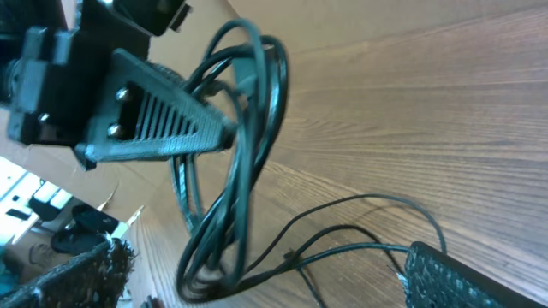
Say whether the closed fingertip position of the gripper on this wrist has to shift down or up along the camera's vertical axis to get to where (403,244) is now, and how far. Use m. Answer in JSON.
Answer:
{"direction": "down", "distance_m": 0.074}

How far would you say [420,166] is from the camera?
0.38 meters

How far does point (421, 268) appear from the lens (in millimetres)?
86

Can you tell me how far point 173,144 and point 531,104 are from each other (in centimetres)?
41.4

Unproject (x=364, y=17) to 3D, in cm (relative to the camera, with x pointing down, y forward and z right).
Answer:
(-30.7, 62.8, 21.1)

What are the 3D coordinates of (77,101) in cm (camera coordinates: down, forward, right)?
(-2.9, 15.3, -10.8)

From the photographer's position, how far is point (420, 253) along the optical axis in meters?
0.09

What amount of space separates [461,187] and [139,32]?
0.36m

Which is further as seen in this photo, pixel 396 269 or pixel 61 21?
pixel 396 269

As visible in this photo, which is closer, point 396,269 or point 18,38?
point 18,38

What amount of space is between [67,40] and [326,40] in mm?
719

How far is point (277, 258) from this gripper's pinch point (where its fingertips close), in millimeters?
362

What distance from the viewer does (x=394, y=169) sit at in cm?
39.9

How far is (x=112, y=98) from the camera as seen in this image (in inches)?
6.20

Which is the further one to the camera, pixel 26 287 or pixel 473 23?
pixel 473 23

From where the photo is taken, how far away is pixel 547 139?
30.0 cm

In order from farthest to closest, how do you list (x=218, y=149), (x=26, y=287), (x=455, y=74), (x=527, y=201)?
(x=455, y=74) > (x=527, y=201) > (x=218, y=149) > (x=26, y=287)

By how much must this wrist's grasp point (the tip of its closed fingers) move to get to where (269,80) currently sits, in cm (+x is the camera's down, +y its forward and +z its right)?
(-7.0, 4.2, -0.1)

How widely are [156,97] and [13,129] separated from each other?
0.07m

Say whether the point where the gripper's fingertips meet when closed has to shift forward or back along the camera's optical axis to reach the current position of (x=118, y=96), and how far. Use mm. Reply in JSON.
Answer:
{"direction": "forward", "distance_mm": 61}

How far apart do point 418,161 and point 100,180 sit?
2.848ft

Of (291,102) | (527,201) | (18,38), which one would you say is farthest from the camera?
(291,102)

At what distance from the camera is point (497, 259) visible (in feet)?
0.87

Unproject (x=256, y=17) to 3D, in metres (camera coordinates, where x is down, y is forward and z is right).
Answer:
(-0.430, 0.880, -0.048)

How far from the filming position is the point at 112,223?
3.34 meters

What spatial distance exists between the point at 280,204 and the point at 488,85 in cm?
36.5

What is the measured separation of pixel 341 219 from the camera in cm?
40.4
